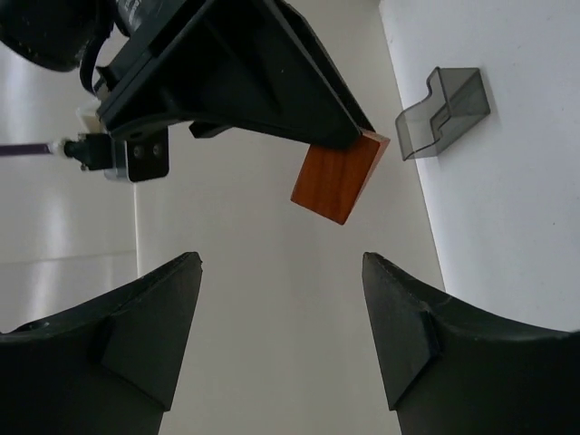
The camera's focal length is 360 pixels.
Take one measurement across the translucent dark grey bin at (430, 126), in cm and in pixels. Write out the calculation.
Real size ≈ 16.2 cm
Edge pixels: (399, 142), (480, 76)
Apparent size = √((480 - 399)² + (142 - 76)²) = 104 px
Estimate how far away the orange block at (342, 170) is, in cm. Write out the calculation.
Real size ≈ 2.9 cm
Edge pixels: (308, 154), (365, 182)
Apparent size = √((365 - 308)² + (182 - 154)²) = 64 px
Distance from the camera = focal length · real size / apparent size = 360 · 2.9 / 64 = 16.3 cm
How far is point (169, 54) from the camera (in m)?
0.152
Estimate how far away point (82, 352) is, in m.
0.069
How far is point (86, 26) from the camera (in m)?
0.204
